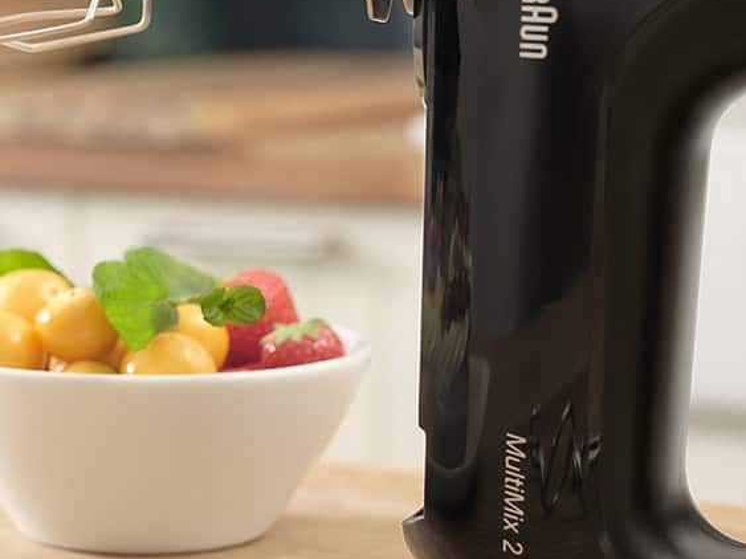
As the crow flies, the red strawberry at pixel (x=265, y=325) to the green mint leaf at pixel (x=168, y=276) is 3.3 centimetres.
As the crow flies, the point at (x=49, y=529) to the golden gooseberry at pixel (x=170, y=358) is 5.2 centimetres.
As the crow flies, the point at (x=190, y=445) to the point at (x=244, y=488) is 1.8 centimetres.
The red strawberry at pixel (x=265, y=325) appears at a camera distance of 67.1 centimetres.
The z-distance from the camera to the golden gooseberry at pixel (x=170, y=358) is 64.1 centimetres.
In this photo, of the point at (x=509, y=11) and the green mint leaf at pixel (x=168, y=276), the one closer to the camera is the point at (x=509, y=11).
